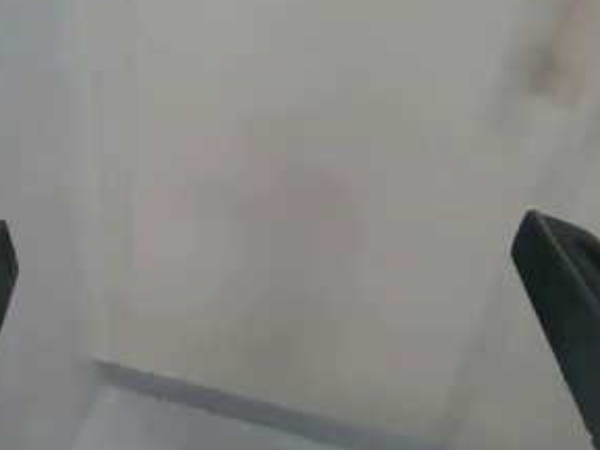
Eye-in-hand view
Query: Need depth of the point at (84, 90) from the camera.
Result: Close to 24.5 inches.
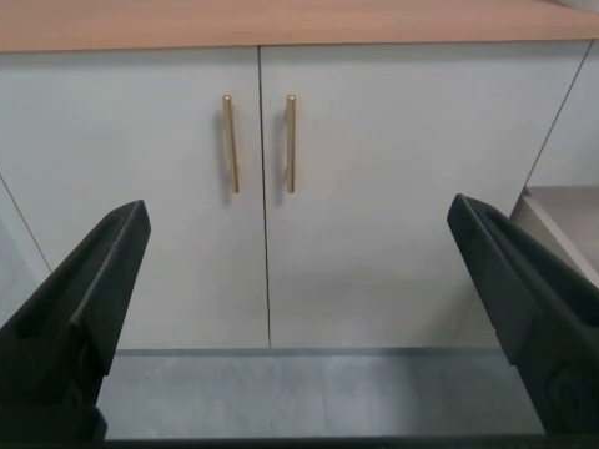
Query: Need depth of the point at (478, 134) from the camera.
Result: Close to 23.4 inches.
